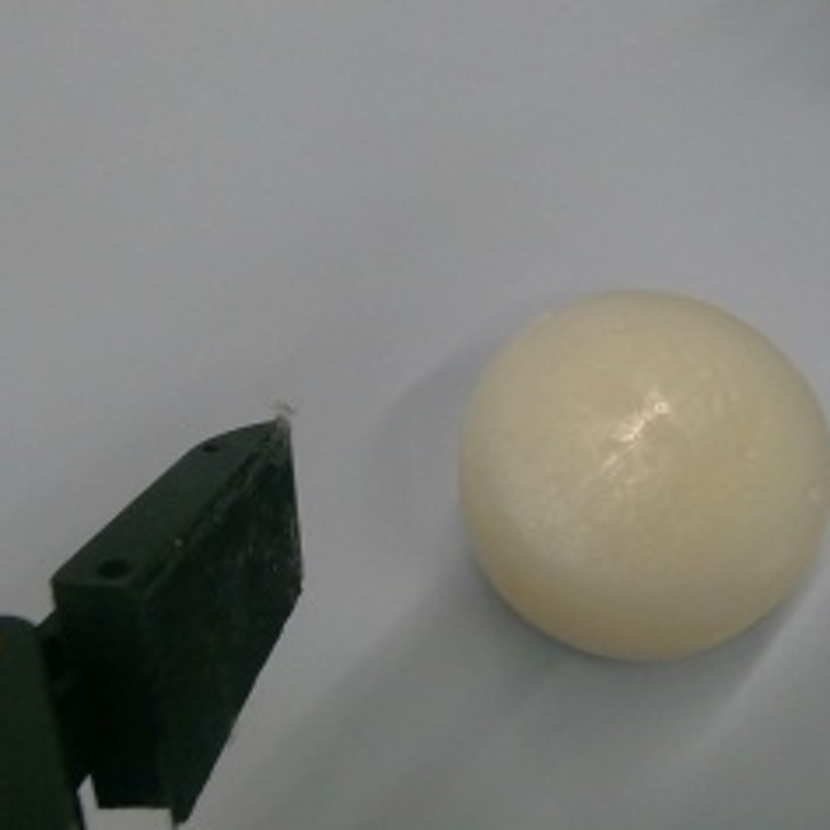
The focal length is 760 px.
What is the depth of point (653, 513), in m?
0.123
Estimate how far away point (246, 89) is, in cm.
21.9
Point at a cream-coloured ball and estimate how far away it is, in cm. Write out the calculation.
Location: (646, 467)
Opposite edges: (646, 292), (646, 660)
Span in the image = 660 - 292 = 368 px
Physical span ~ 6.6 cm
Distance = focal length * physical span / span in the image = 760 * 6.6 / 368 = 13.6 cm
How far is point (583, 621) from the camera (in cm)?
12.5
